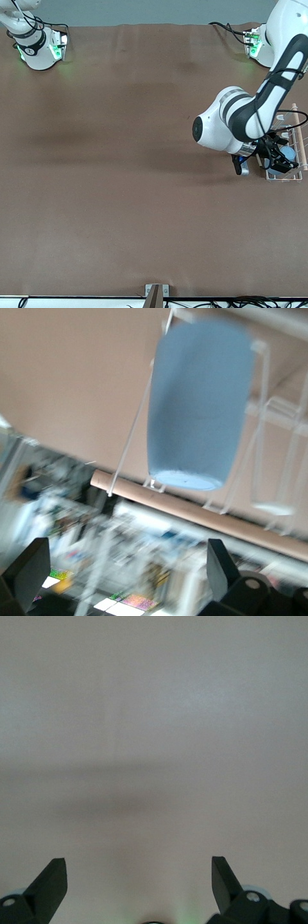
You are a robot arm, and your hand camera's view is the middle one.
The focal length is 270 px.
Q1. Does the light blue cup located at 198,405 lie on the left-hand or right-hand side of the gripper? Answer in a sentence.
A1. Aligning the TCP with the light blue cup located at 198,405 requires a shift to the right.

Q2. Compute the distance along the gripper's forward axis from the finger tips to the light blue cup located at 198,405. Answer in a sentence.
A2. The remaining forward travel before the fingers are even with the light blue cup located at 198,405 is 0.9 cm.

